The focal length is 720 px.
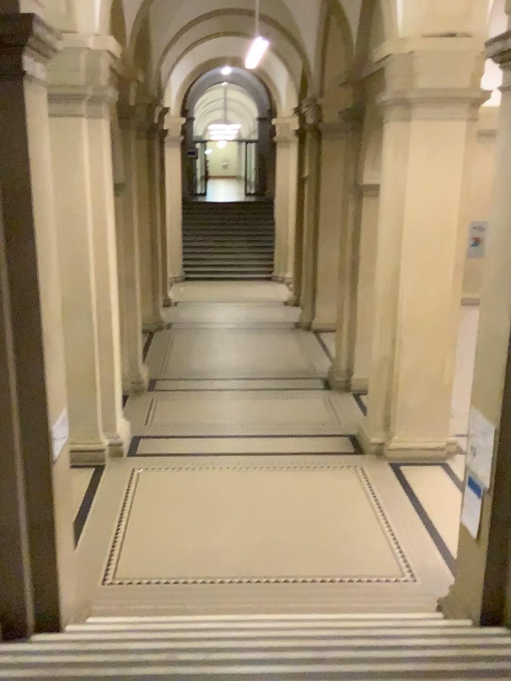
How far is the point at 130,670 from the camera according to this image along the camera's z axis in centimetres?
344

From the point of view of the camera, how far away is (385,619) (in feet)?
15.4

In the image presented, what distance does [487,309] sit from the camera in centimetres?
475

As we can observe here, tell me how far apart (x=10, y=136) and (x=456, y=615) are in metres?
4.12

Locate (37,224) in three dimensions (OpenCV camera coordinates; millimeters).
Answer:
(-1311, -698, 4309)

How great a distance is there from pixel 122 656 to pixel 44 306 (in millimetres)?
2089

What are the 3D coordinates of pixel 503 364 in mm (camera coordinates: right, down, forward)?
(1576, 150, 4610)

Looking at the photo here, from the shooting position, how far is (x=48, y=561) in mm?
4706

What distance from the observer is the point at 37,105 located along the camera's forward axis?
4.19 meters

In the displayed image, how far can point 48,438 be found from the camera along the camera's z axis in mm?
4606

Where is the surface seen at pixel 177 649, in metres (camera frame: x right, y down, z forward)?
(-0.42, 1.68, 3.86)

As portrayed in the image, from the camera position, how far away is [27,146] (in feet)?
13.5

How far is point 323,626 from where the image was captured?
4.49 metres

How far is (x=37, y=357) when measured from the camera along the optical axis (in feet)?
14.6
